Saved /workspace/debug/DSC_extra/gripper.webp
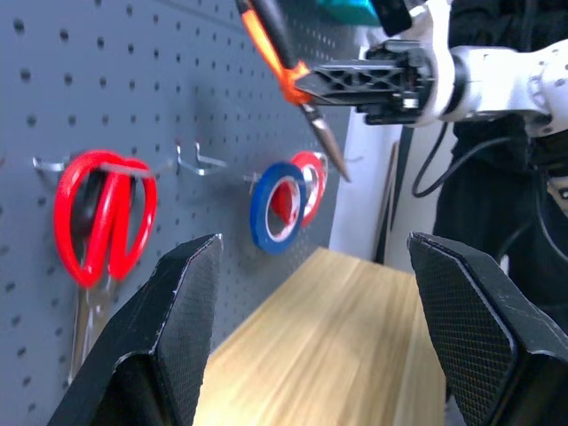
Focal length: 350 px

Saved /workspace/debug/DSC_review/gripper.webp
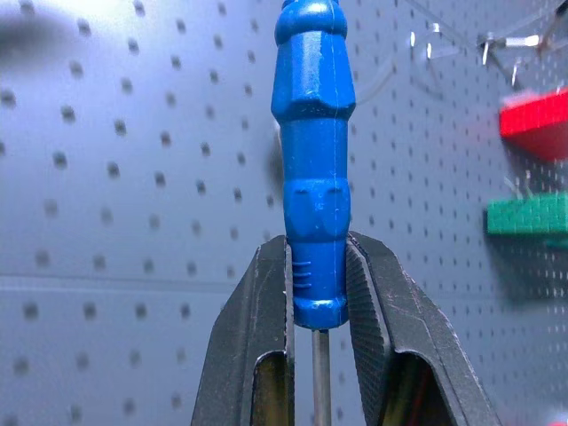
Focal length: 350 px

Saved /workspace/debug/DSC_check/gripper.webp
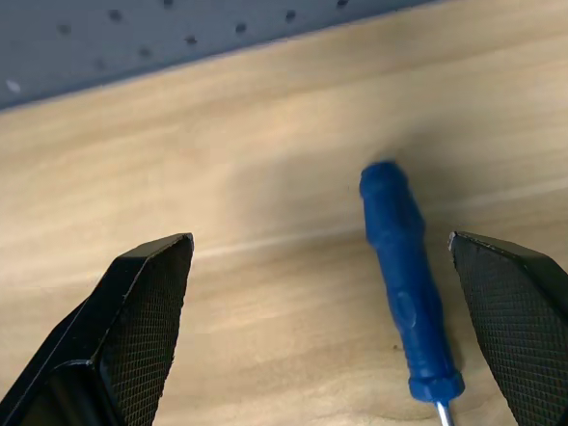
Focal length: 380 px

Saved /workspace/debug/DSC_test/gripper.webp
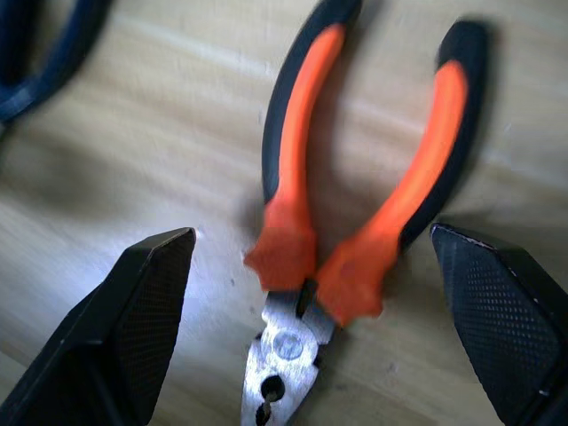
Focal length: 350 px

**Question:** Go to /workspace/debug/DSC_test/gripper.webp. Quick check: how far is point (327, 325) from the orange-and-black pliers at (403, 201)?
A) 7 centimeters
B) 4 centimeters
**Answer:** B

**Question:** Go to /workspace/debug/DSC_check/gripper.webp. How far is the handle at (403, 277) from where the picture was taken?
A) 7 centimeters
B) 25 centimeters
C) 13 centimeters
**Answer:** C

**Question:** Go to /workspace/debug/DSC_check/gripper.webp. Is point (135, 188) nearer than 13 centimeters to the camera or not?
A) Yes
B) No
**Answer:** B

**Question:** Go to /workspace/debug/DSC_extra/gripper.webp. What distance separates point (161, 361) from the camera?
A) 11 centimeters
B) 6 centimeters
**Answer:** B

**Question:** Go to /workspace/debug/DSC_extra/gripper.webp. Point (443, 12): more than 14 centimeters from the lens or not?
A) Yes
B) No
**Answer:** A

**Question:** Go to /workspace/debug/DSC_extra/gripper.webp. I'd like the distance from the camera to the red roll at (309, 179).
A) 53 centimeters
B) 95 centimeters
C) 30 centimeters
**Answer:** A

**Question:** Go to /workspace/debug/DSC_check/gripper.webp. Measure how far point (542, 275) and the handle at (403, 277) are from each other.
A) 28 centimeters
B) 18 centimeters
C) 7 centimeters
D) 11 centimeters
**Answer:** C

